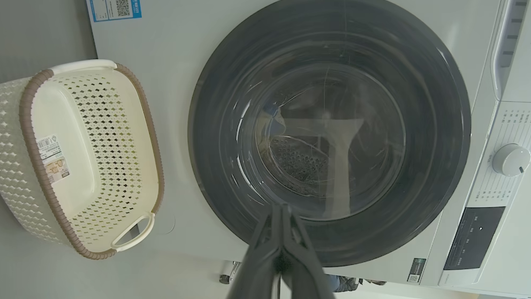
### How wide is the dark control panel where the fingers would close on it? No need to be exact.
Around 7 cm.

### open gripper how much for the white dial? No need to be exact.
Around 5 cm.

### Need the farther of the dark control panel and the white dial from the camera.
The dark control panel.

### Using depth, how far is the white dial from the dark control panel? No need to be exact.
Around 16 cm.

